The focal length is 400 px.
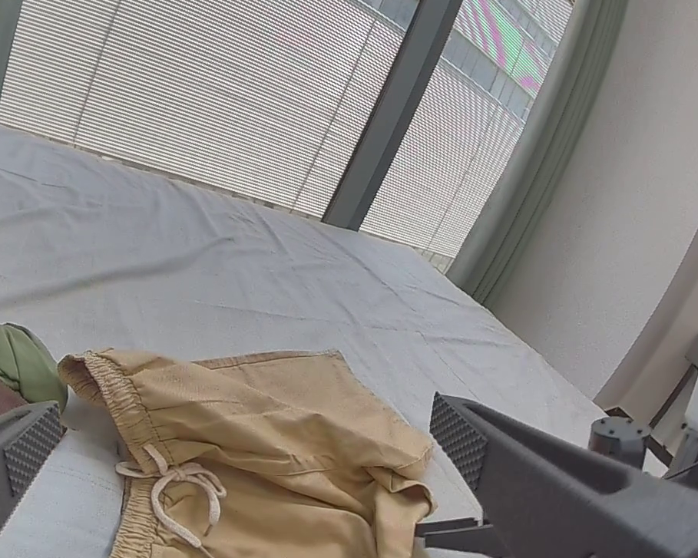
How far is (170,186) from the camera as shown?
102.5 centimetres

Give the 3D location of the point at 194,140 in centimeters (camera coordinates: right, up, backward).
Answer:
(-49.5, 45.3, -117.6)

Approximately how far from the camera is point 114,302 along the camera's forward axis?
0.491 m

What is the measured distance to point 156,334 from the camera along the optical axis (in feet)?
1.617

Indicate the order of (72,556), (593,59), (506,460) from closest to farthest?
(506,460) < (72,556) < (593,59)

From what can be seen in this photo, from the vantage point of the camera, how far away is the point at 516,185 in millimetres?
1878

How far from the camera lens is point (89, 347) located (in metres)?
0.402

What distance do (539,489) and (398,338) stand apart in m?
0.844

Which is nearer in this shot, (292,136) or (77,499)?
(77,499)

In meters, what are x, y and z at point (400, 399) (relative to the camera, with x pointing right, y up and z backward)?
(0.090, -0.202, -0.683)

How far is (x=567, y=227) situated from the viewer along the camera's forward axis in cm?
195.7

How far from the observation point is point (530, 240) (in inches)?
82.67

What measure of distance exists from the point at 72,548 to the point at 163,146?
1.181 m

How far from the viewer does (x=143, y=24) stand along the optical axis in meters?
0.885

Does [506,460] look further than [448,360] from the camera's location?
No

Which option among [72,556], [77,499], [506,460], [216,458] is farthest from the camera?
[216,458]

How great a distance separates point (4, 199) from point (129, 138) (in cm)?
63.0

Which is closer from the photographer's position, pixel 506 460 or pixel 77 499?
pixel 506 460

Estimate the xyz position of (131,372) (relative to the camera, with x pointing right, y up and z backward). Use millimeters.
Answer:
(-191, -92, -324)

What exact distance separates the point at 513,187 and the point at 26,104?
6.605ft

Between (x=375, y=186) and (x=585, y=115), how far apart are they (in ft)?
4.211

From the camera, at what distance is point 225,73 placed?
110.9 cm

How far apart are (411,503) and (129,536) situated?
1.018 ft
